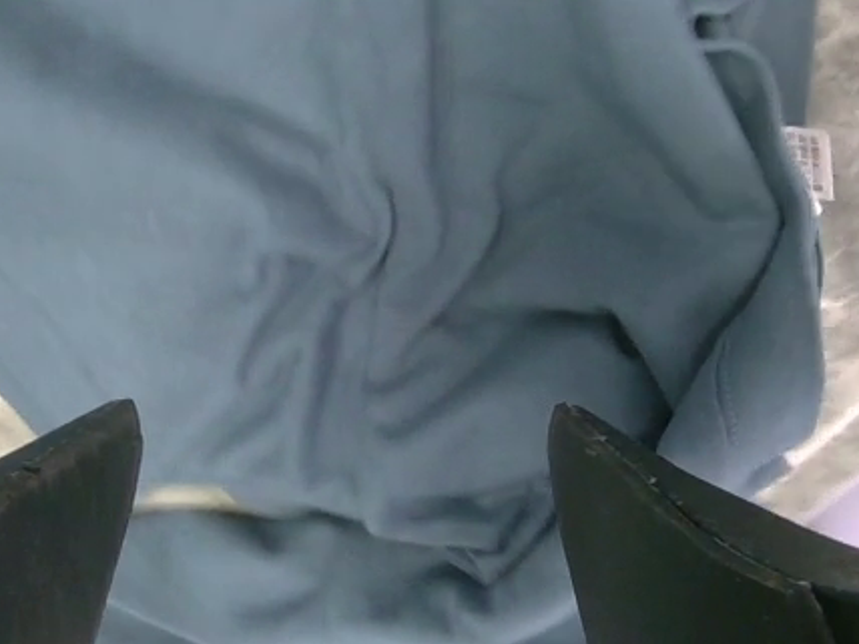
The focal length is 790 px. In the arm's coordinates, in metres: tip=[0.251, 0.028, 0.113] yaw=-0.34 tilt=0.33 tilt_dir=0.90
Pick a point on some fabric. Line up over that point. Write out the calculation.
Fabric: at (350, 157)
Spot straight below the gripper: (316, 210)
Gap right in the image ≈ 0.011 m
Gap up in the image ≈ 0.012 m
Image right, in the arm's axes = (cos(yaw), sin(yaw)) = (cos(-0.34), sin(-0.34)) = (0.943, -0.333)
Image up, in the arm's axes = (-sin(yaw), cos(yaw)) = (0.333, 0.943)
Move = gap right × image right + gap up × image up = 0.011 × (0.943, -0.333) + 0.012 × (0.333, 0.943) = (0.014, 0.008) m
New position = tip + move = (0.251, 0.028) + (0.014, 0.008) = (0.265, 0.036) m
Length of the move = √(0.014² + 0.008²) = 0.016 m
Lined up already (within 0.02 m)? 0.016 < 0.02, so yes
